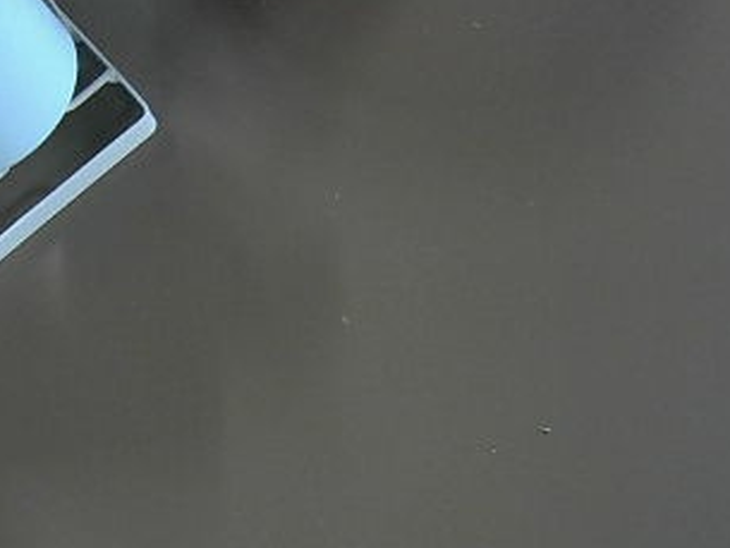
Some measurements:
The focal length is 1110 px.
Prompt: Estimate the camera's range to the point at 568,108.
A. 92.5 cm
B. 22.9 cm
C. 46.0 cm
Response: C. 46.0 cm

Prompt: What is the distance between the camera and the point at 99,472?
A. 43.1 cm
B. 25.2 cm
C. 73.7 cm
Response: A. 43.1 cm

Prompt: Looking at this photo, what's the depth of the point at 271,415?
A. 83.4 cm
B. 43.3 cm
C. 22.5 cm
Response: B. 43.3 cm

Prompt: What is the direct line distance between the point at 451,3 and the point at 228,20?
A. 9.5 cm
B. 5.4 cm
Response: A. 9.5 cm

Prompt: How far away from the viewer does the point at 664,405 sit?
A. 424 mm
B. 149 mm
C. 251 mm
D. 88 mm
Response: A. 424 mm

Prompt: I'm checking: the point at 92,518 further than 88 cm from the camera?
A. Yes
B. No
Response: B. No

